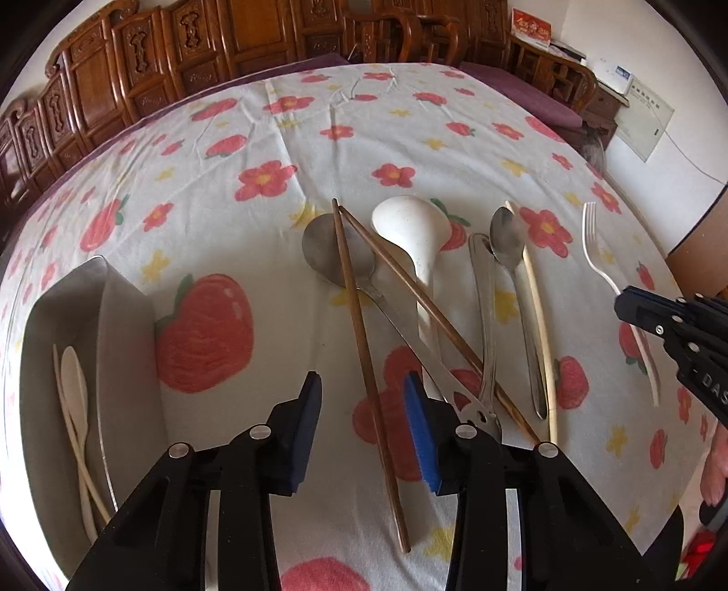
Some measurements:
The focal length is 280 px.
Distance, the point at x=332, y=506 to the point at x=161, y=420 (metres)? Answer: They're about 0.106 m apart.
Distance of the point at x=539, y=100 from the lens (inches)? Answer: The depth is 23.6 in.
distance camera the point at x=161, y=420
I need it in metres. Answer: 0.120 m.
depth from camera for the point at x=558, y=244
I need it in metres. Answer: Maybe 0.185 m.
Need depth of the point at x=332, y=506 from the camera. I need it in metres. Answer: Roughly 0.110 m from the viewpoint.
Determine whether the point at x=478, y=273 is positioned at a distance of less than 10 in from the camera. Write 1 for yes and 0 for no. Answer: 1
